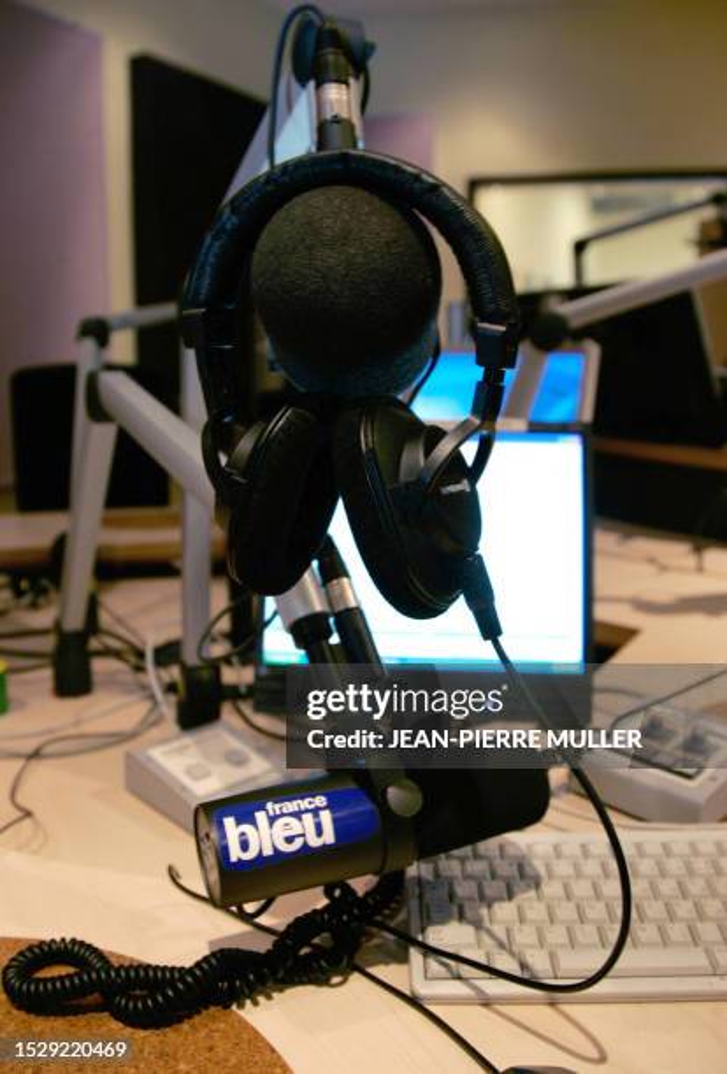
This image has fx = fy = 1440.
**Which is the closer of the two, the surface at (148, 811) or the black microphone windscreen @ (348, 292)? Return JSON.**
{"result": "black microphone windscreen @ (348, 292)"}

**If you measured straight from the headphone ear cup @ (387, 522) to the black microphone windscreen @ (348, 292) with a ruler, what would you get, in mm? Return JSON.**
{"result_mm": 108}

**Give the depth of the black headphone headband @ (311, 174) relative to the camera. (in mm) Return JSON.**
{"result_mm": 680}

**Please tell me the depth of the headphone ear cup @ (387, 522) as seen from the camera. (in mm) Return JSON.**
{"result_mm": 674}

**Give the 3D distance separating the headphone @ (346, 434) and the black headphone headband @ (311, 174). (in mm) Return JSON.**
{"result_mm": 124}

